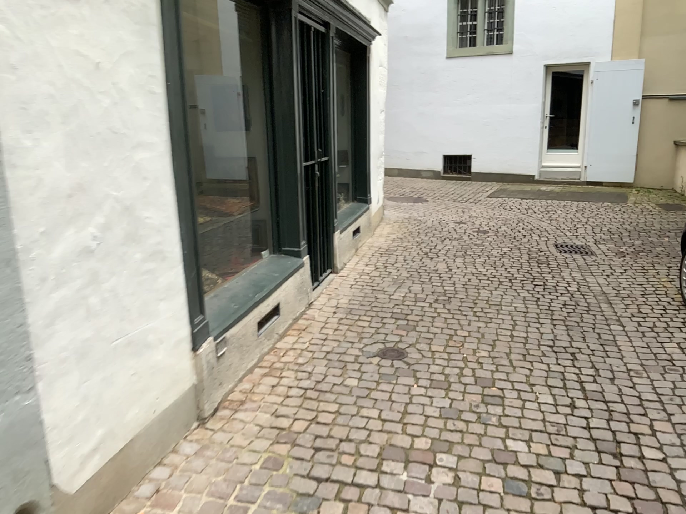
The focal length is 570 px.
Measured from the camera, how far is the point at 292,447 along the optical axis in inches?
100

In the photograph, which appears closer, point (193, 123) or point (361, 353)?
point (361, 353)

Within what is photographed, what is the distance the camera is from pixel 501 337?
12.6 feet

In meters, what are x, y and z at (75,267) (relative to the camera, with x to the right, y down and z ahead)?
(-0.87, 0.03, 1.89)

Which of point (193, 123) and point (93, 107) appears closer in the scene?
point (93, 107)

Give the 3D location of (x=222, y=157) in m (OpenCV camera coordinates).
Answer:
(-0.82, -0.71, 4.10)

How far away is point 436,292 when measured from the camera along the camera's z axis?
4.83 m

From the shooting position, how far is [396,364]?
3.41 m

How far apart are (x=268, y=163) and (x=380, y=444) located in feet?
7.31

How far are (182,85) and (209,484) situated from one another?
1.72 meters

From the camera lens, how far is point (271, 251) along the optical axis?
4.21m

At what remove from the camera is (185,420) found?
8.63 ft

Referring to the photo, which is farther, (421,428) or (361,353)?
(361,353)

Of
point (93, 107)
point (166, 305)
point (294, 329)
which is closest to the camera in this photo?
point (93, 107)

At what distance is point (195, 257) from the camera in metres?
2.71

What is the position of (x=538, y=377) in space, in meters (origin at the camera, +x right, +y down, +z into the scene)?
(1.14, 0.68, 3.25)

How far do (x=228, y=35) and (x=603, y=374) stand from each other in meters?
3.20

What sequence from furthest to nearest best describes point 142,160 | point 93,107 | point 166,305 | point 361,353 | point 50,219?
point 361,353, point 166,305, point 142,160, point 93,107, point 50,219

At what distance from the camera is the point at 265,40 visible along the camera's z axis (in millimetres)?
3889

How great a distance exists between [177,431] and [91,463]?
1.86 ft

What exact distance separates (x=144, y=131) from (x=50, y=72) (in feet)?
1.76

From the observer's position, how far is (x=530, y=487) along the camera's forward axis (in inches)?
89.7

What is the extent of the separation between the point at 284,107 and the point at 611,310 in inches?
114
